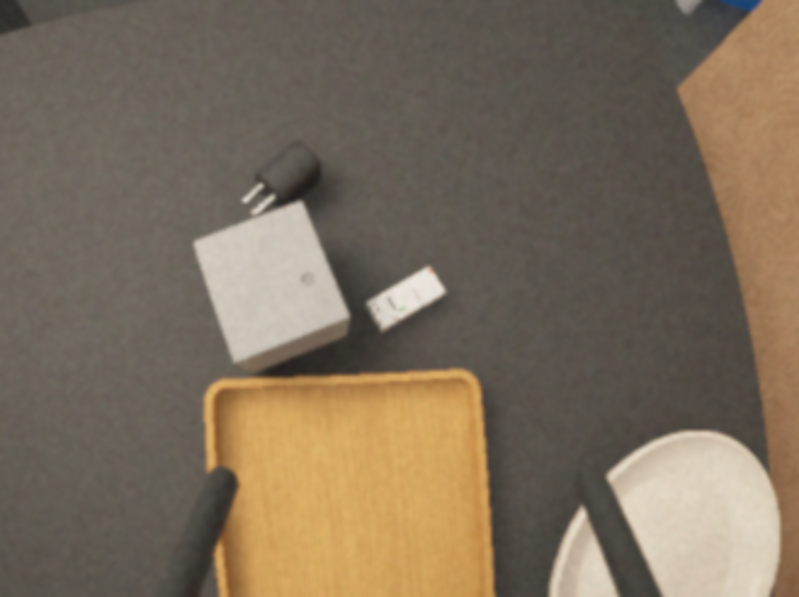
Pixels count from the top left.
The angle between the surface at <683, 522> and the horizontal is 0 degrees.
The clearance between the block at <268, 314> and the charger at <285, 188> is 2 centimeters.
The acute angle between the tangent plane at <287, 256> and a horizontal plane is 0 degrees.
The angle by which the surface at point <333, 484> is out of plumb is 90 degrees.
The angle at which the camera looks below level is 74 degrees.
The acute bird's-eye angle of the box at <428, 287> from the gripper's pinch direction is 32 degrees.
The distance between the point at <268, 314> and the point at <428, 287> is 12 centimeters.
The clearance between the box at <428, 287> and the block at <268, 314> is 2 centimeters.
